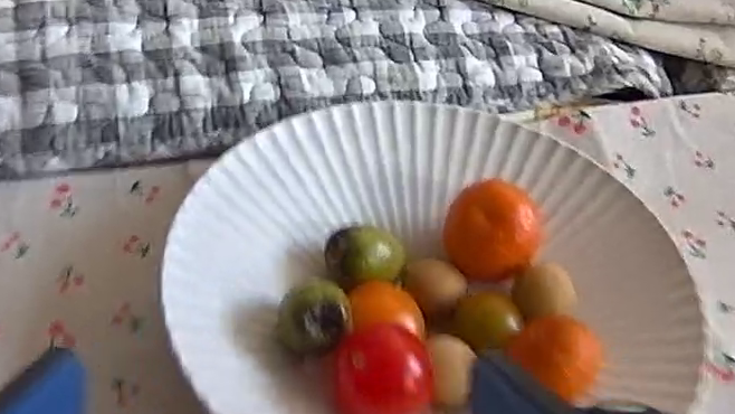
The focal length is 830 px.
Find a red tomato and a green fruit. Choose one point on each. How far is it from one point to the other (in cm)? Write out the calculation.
Red tomato: at (379, 363), depth ≈ 27.3 cm
Green fruit: at (317, 312), depth ≈ 29.5 cm
Offset in the image plane ≈ 2.4 cm
Depth offset = 29.5 - 27.3 = 2.2 cm
Distance = √(offset in the image plane² + depth offset²) = √(2.4² + 2.2²) = 3.3 cm
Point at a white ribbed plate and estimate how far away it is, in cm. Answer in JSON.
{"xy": [255, 220], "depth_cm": 34.4}
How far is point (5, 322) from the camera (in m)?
0.329
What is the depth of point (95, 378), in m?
0.312
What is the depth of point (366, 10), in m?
0.446
